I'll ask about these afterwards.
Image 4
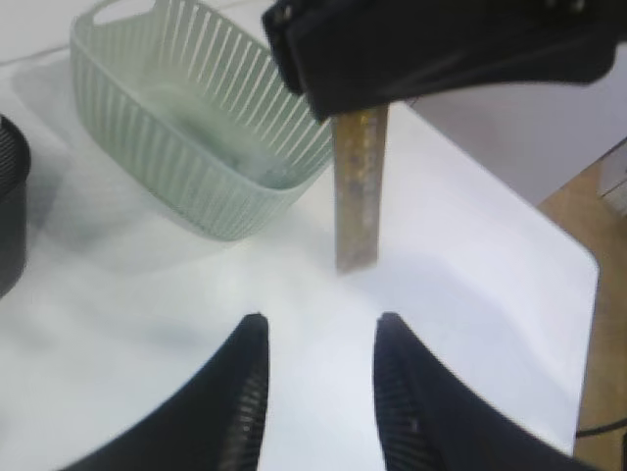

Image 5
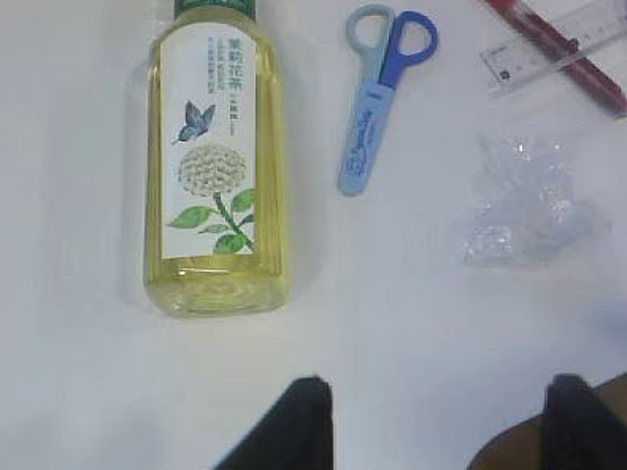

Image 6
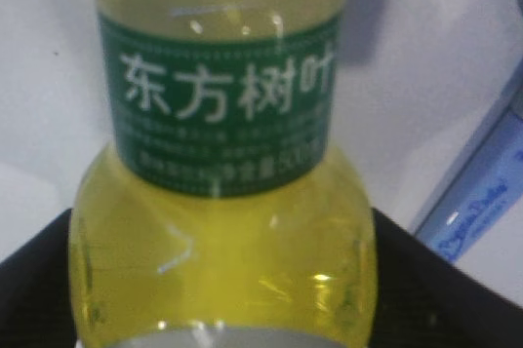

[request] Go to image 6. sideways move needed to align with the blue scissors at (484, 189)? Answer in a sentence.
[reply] The horizontal offset in the image from the tool tip to the blue scissors at (484, 189) is 73 millimetres right.
